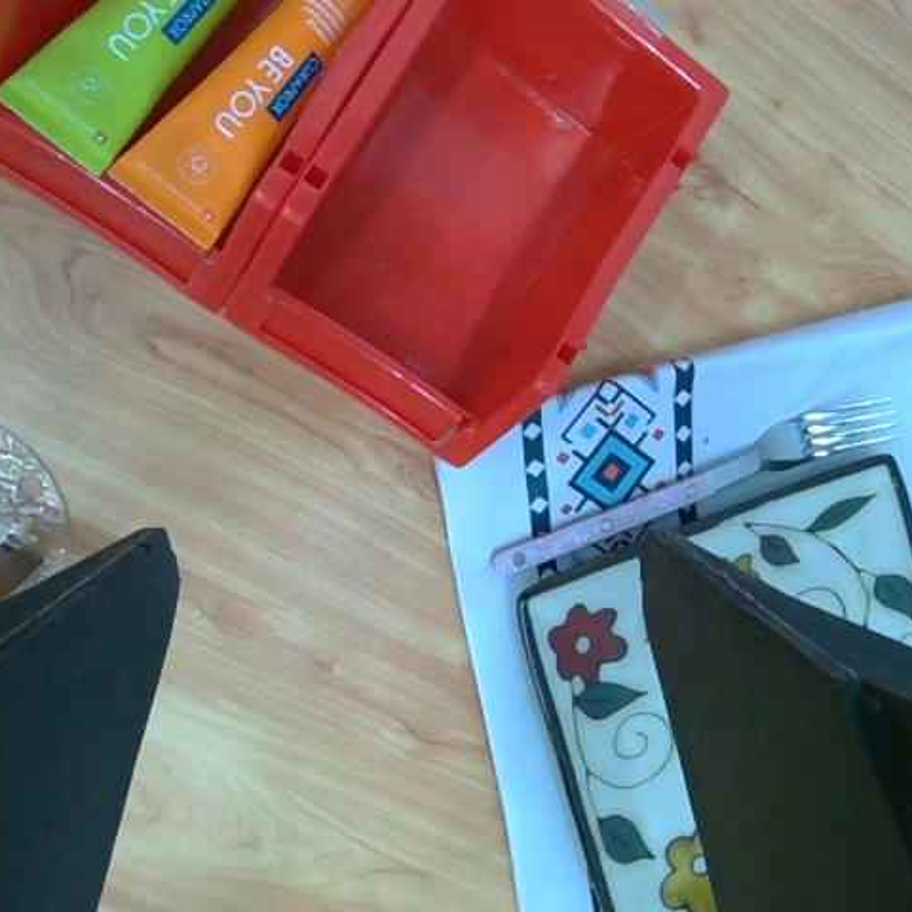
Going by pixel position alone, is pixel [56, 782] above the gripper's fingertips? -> no
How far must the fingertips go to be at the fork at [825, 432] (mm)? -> about 340 mm
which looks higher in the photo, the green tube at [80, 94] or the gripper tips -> the green tube at [80, 94]
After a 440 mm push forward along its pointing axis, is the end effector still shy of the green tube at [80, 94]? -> no
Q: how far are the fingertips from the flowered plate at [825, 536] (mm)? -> about 339 mm
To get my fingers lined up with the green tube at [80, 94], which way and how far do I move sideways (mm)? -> left 117 mm
